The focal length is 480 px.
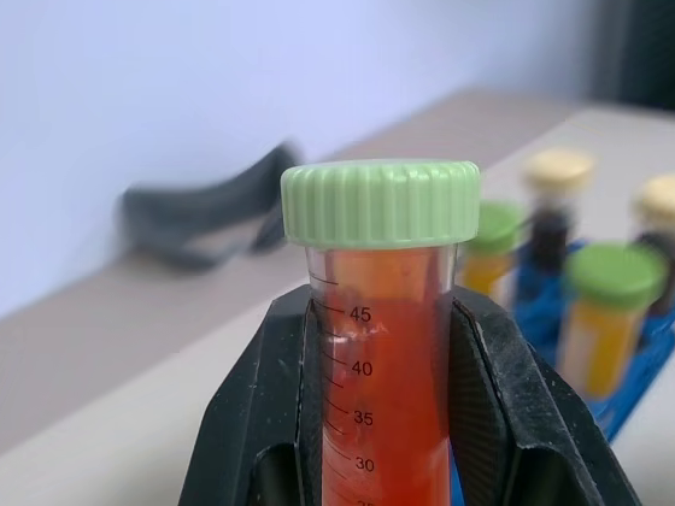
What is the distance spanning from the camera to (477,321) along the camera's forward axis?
0.077 m

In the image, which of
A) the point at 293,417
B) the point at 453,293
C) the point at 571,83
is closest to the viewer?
the point at 293,417

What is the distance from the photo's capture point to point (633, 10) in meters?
0.914

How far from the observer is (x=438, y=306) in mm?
81

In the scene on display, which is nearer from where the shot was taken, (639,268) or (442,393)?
(442,393)

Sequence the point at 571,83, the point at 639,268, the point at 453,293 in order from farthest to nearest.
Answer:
the point at 571,83
the point at 639,268
the point at 453,293

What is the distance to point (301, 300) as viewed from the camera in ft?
0.291

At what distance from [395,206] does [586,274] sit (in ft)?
0.527

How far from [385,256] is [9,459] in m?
0.362

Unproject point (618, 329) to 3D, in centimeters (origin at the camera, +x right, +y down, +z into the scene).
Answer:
(12.1, 3.3, 20.3)

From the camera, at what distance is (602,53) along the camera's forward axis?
0.936 meters

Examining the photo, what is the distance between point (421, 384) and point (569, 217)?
0.783ft

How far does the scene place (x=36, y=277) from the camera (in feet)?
1.507

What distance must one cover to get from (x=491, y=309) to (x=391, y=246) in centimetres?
2.3

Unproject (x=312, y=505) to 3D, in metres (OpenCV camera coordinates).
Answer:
(-0.003, 0.033, 0.062)

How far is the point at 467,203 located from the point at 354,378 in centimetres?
3.6

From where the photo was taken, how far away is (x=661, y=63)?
93.7 cm

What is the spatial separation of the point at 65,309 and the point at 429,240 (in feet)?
1.531

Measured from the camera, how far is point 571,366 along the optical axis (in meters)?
0.228

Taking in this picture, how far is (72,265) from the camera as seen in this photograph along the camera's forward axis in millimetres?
476

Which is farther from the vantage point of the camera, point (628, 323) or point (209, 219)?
point (209, 219)

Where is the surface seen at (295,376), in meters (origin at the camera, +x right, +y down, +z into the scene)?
(-0.006, 0.018, 0.068)
